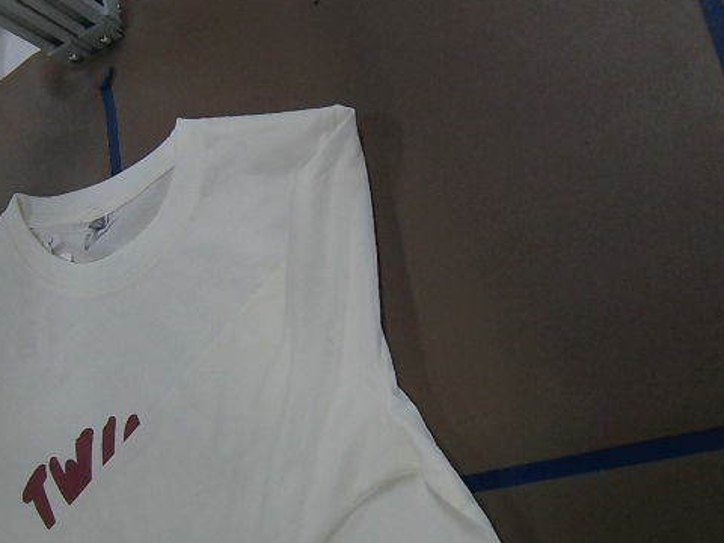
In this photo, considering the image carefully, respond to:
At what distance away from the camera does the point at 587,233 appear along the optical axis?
369mm

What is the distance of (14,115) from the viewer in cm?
59.4

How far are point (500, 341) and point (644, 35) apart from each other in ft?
0.590

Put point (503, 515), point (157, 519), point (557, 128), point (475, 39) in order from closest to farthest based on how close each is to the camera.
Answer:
point (503, 515) → point (557, 128) → point (475, 39) → point (157, 519)

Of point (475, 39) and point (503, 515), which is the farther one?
point (475, 39)

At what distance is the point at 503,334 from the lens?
0.379m

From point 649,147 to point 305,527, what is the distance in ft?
0.936

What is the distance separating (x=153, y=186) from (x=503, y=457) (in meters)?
0.313

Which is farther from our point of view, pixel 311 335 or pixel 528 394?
pixel 311 335

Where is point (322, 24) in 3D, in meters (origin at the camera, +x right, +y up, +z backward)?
(-0.027, 0.164, -0.471)

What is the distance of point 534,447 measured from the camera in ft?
1.180

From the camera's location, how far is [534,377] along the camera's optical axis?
367 mm

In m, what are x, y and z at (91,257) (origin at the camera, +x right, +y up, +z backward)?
(-0.204, 0.011, -0.525)

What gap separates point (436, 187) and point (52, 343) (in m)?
0.319

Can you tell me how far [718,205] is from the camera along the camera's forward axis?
0.344m

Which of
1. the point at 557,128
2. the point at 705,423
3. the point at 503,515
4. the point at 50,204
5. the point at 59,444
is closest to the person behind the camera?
the point at 705,423

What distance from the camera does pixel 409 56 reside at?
0.438 meters

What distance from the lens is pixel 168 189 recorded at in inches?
19.82

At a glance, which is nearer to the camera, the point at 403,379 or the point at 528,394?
the point at 528,394

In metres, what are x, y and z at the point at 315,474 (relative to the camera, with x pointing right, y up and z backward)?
(-0.027, -0.120, -0.409)

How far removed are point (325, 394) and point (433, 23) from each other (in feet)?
0.774

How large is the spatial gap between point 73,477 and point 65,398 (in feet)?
0.188

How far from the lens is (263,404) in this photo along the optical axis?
0.435 meters
